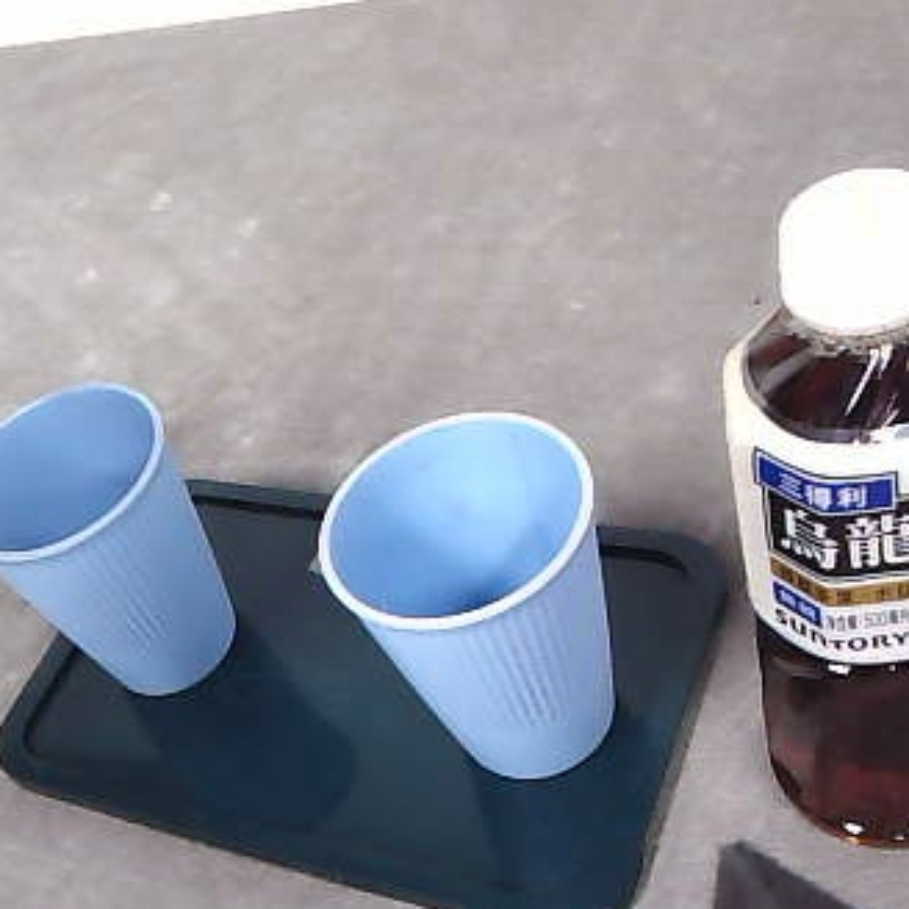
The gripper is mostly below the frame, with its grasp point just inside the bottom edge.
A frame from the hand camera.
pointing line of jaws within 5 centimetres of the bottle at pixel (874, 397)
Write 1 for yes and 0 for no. 0
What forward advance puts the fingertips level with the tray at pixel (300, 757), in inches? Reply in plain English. The along-axis distance from the fingertips to the tray at pixel (300, 757) works out to 11.9 inches.
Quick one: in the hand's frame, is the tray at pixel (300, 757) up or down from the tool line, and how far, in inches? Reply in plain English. The up/down offset of the tray at pixel (300, 757) from the tool axis, in the gripper frame, is 6.0 inches down.
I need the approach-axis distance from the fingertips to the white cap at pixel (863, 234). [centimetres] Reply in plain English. The approach depth from the fingertips to the white cap at pixel (863, 234) is about 14.5 centimetres.
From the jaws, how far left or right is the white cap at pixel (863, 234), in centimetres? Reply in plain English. Taken left-right from the claw, the white cap at pixel (863, 234) is located 10.2 centimetres right.
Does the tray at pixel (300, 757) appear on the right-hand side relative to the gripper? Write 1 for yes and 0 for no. 0
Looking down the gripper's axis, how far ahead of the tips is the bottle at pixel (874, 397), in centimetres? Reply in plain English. The gripper's remaining advance to be level with the bottle at pixel (874, 397) is 14.3 centimetres.
